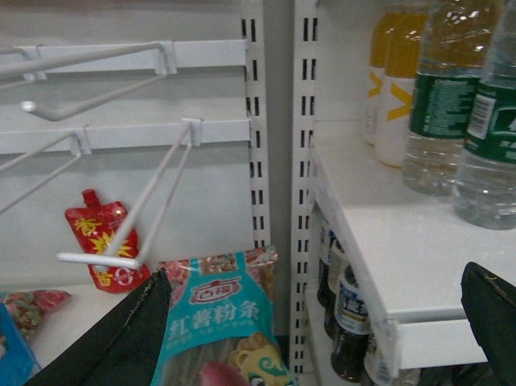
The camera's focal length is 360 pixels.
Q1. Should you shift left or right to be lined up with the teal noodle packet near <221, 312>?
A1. left

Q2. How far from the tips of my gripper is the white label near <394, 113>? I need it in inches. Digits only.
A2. 13.0

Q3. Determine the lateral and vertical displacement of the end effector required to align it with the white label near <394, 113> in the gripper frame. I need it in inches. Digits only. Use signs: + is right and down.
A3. (4.5, 1.5)

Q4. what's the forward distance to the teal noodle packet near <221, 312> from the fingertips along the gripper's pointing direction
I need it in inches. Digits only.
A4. 10.5

